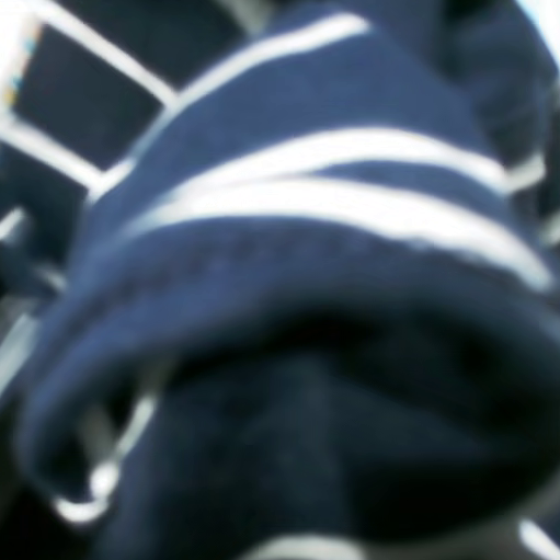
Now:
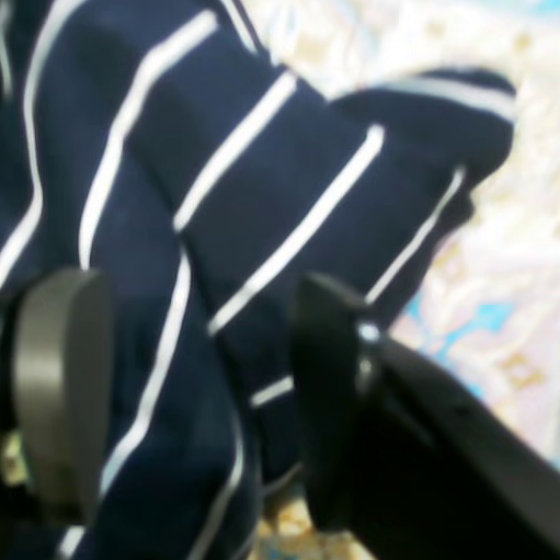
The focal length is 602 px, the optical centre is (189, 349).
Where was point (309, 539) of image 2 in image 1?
out of view
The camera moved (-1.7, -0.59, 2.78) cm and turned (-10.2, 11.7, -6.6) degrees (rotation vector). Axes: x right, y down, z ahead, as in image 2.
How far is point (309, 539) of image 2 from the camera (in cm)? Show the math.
Same point in image 1: out of view, so can't triangulate
Depth by eye ~ 20.9 cm
